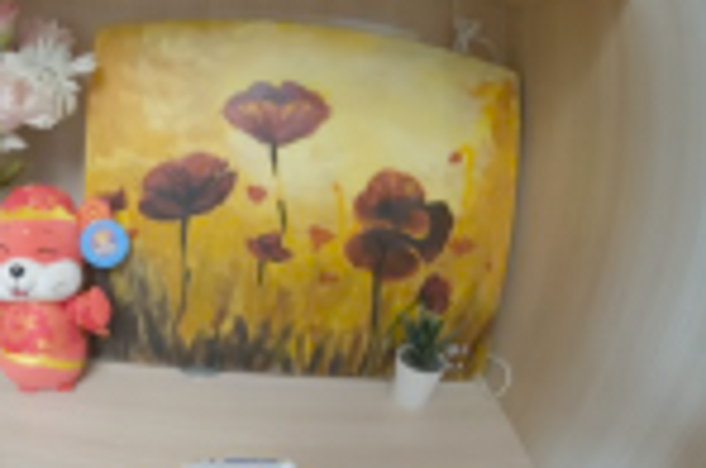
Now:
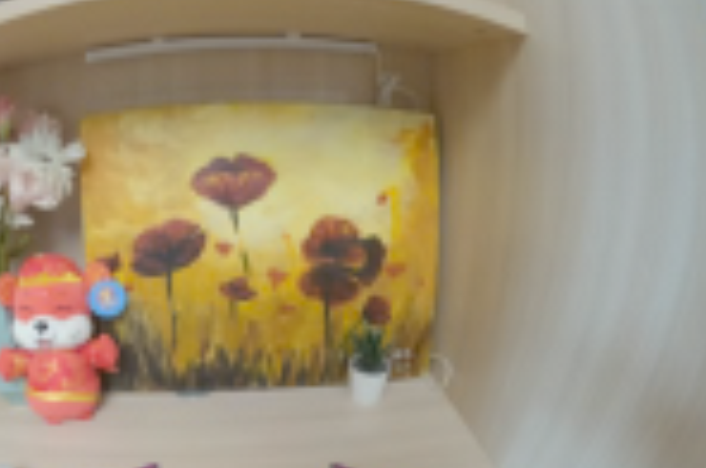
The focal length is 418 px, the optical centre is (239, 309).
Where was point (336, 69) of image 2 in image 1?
[407, 5]
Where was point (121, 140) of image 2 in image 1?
[142, 55]
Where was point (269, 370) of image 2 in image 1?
[297, 352]
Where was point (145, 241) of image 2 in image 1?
[159, 176]
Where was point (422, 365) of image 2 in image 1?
[476, 366]
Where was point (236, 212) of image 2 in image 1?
[276, 150]
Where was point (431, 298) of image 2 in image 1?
[498, 287]
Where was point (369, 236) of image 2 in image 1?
[436, 201]
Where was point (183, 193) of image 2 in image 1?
[212, 122]
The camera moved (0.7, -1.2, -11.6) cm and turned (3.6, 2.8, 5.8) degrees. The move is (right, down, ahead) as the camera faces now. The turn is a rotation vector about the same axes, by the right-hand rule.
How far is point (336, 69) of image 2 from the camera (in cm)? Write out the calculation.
In image 1: (407, 5)
Lens distortion: too large to triangulate
Depth by eye ≈ 51.2 cm
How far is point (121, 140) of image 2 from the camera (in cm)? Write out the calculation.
In image 1: (142, 55)
Lens distortion: too large to triangulate
Depth by eye ≈ 50.5 cm
